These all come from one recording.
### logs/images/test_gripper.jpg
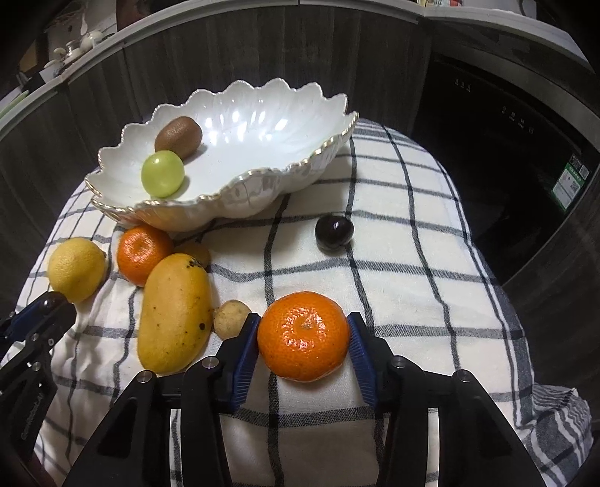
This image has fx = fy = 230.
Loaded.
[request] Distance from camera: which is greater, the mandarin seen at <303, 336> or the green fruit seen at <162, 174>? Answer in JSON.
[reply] {"answer": "green fruit"}
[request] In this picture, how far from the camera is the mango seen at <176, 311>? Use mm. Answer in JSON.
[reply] {"answer_mm": 111}
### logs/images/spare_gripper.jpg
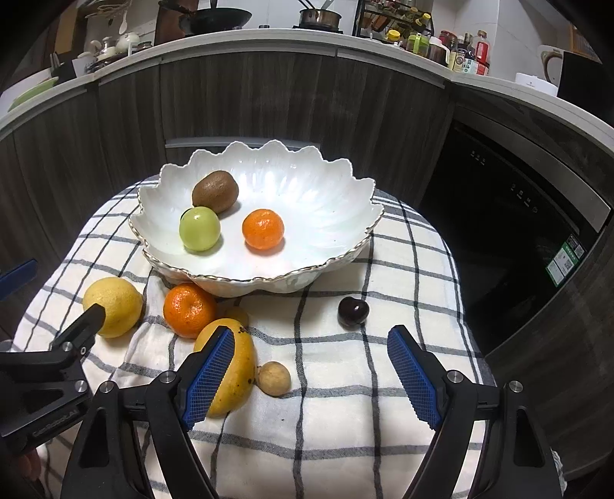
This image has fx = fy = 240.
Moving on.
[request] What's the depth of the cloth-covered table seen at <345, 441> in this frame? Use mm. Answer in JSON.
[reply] {"answer_mm": 141}
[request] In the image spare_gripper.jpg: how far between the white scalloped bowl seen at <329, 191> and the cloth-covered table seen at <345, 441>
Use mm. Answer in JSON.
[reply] {"answer_mm": 300}
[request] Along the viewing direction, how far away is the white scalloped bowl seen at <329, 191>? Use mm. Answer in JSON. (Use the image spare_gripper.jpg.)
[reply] {"answer_mm": 324}
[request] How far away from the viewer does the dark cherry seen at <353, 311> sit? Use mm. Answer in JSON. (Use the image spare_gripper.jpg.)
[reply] {"answer_mm": 205}
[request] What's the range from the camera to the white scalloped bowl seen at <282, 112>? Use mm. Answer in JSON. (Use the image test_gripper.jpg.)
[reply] {"answer_mm": 270}
